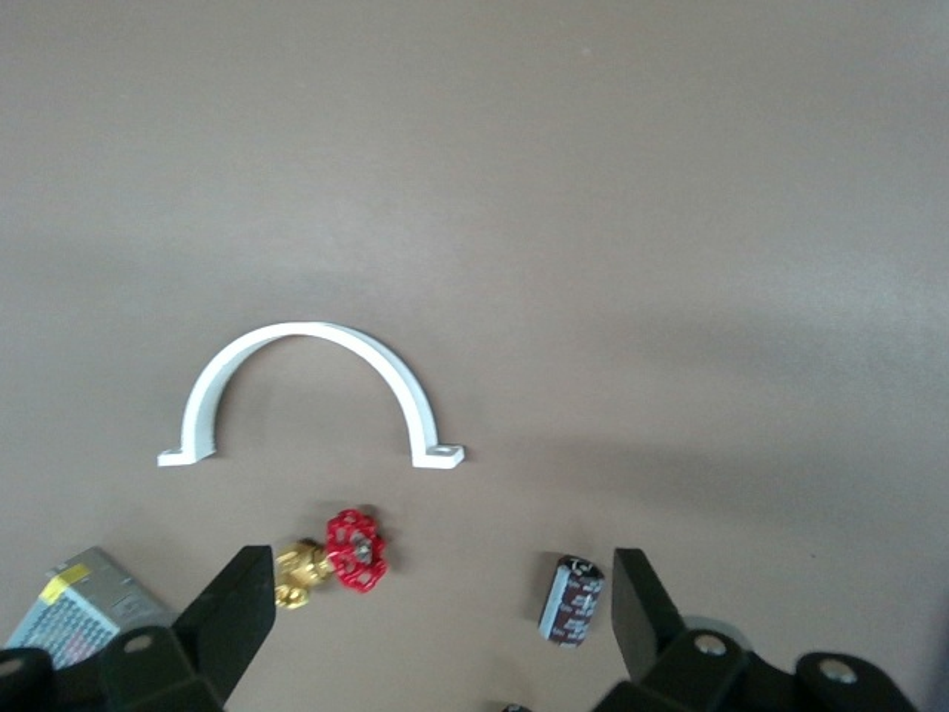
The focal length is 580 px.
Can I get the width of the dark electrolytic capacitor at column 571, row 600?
0.028 m
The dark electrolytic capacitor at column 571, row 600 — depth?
0.346 m
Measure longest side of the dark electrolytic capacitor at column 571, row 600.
0.052 m
